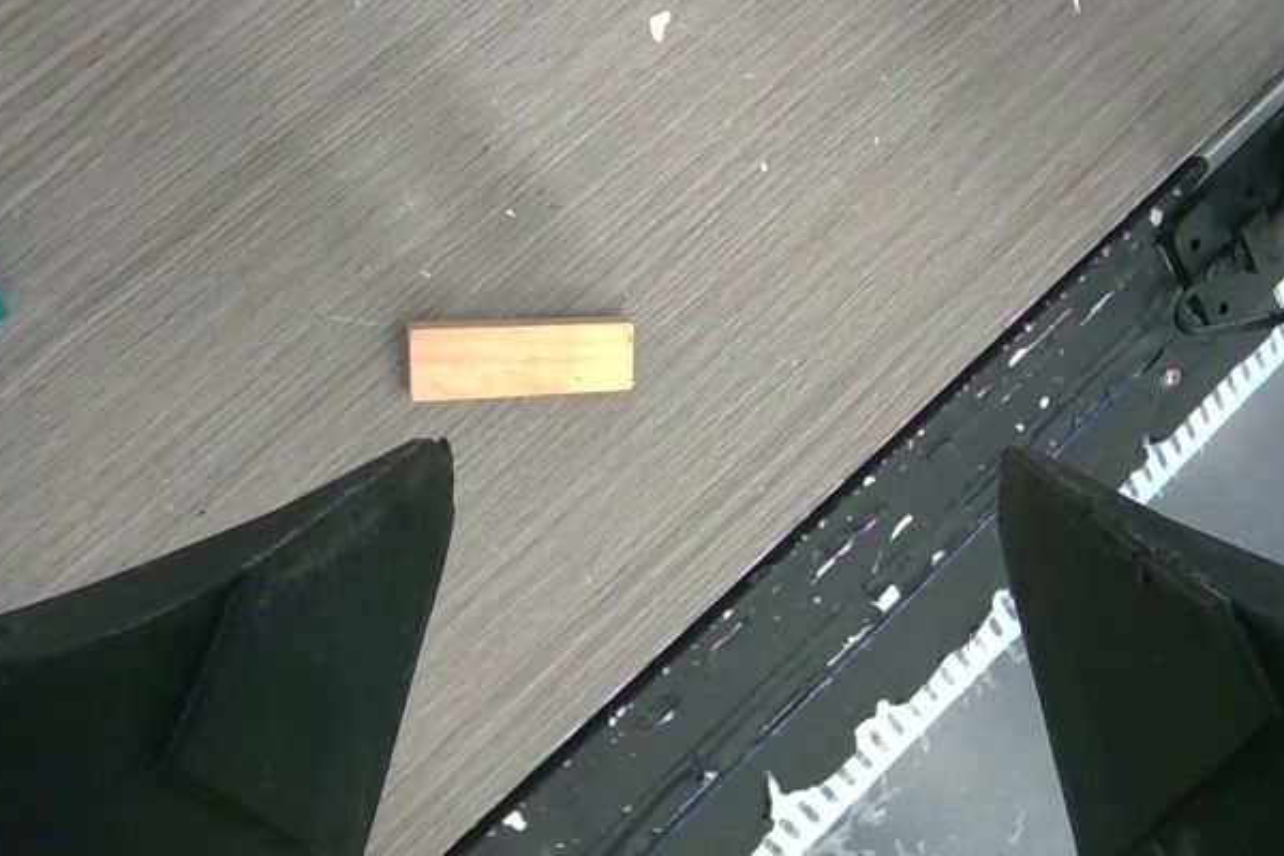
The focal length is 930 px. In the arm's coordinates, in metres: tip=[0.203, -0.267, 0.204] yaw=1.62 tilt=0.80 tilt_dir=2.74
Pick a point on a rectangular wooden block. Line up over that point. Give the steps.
Rectangular wooden block: pixel (570, 354)
Where the gripper would land: (514, 317)
Offset right in the image ≈ 0.017 m
Offset up in the image ≈ -0.013 m
Image right, in the arm's axes = (cos(yaw), sin(yaw)) = (cos(1.62), sin(1.62)) = (-0.049, 0.999)
Image up, in the arm's axes = (-sin(yaw), cos(yaw)) = (-0.999, -0.049)
Move = offset right · image right + offset up · image up = 0.017 · (-0.049, 0.999) + (-0.013) · (-0.999, -0.049) = (0.012, 0.018) m
Goal = tip + move = (0.203, -0.267) + (0.012, 0.018) = (0.215, -0.249) m
Length of the move = √(0.012² + 0.018²) = 0.022 m
Lined up before the move (within 0.02 m)? 0.022 ≥ 0.02, so no
